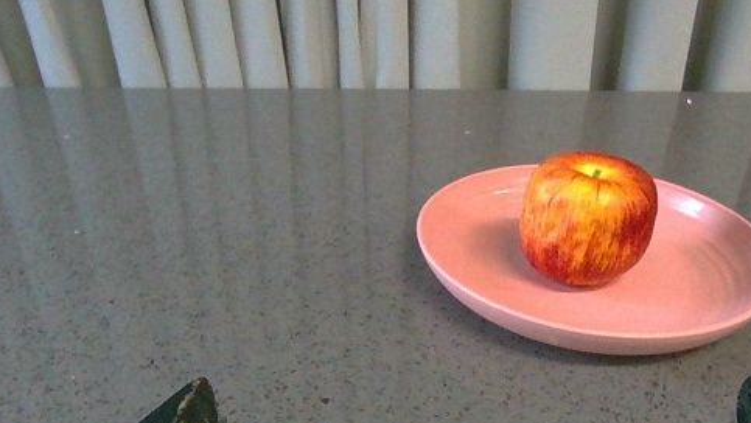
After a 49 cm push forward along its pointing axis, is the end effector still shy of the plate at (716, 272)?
no
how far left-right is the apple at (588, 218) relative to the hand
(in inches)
right: 3.1 in
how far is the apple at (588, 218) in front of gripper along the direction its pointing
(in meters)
0.194 m
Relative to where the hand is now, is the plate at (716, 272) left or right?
right
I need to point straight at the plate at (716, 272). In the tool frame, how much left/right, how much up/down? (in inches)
right: 6.4 in, then down: 4.4 in
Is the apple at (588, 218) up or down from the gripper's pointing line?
down
